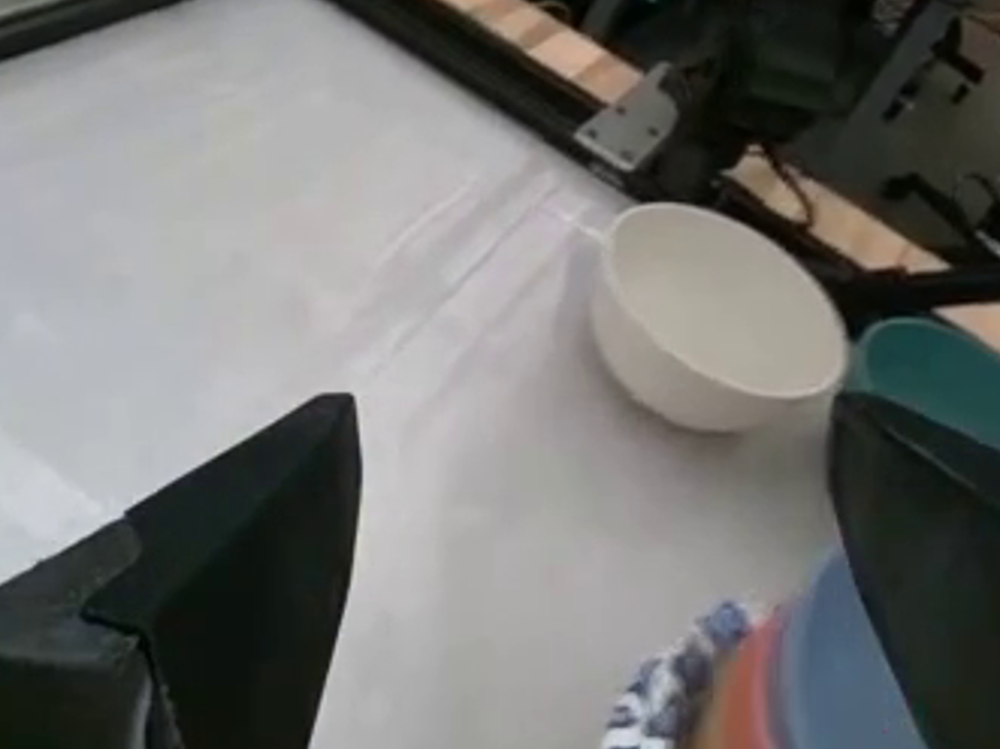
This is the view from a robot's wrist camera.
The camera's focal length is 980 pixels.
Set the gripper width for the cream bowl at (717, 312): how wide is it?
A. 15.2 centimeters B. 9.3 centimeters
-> A. 15.2 centimeters
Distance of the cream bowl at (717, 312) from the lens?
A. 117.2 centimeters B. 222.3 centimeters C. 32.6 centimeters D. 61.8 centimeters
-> D. 61.8 centimeters
